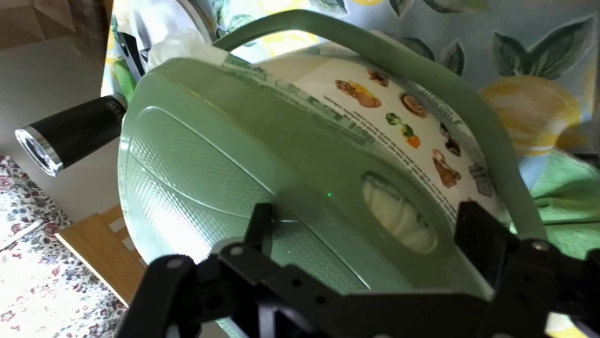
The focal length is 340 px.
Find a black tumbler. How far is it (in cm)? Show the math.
Position in the image: (67, 135)
Edge pixels: (67, 109), (86, 155)
Size in the image = sqrt((86 - 67)^2 + (155 - 109)^2) = 50 px
True size ≈ 8.6 cm
Distance from the camera = focal length * true size / size in the image = 340 * 8.6 / 50 = 58.5 cm
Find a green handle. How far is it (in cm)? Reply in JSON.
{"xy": [396, 60], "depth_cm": 21.7}
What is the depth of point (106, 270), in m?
0.84
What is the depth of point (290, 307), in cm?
8.3
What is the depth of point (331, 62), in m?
0.22
